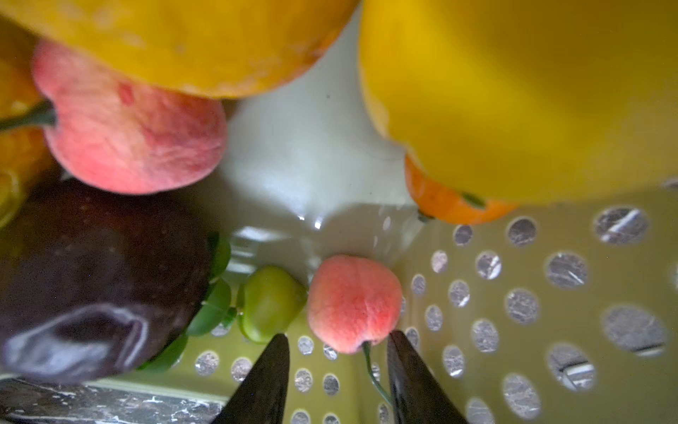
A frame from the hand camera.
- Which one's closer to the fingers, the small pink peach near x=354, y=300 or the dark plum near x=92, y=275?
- the small pink peach
